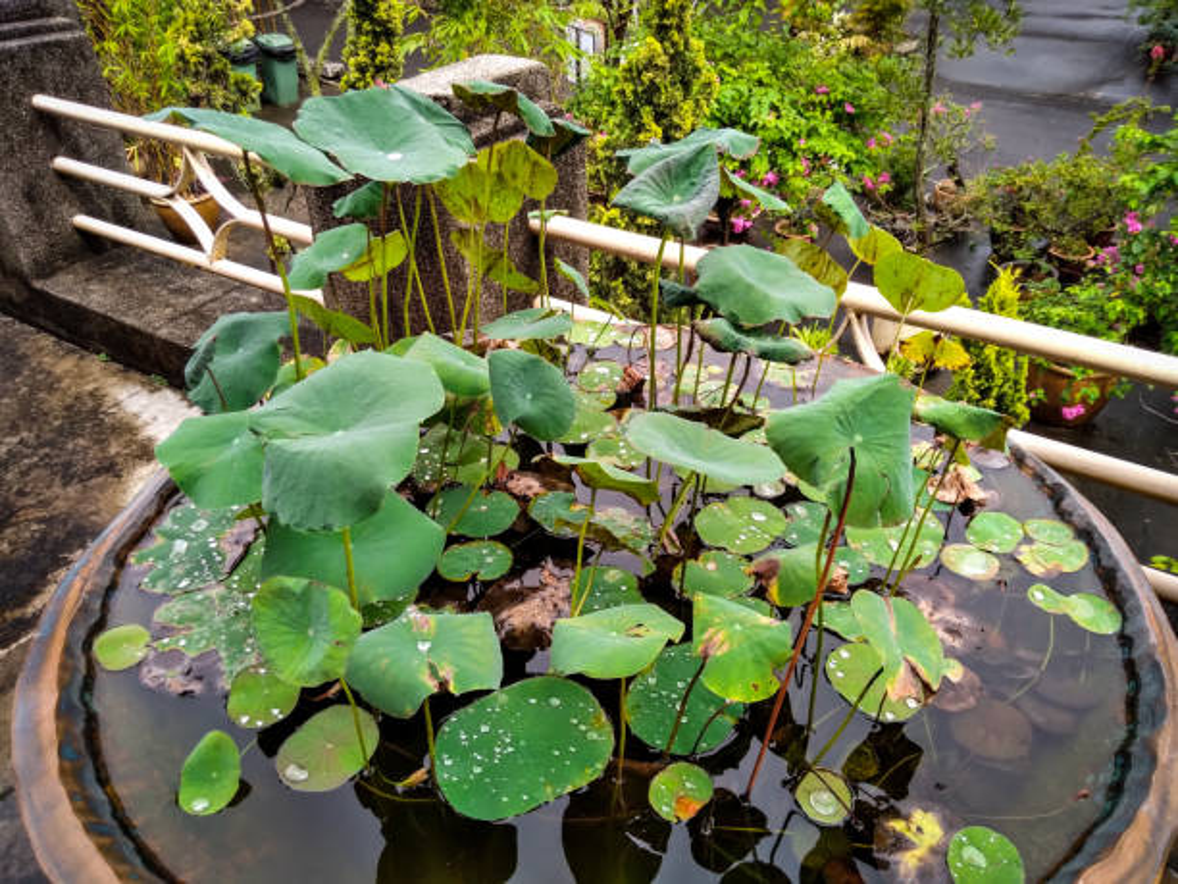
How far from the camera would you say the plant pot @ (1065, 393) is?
4.07 m.
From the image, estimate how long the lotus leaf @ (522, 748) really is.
0.19 m.
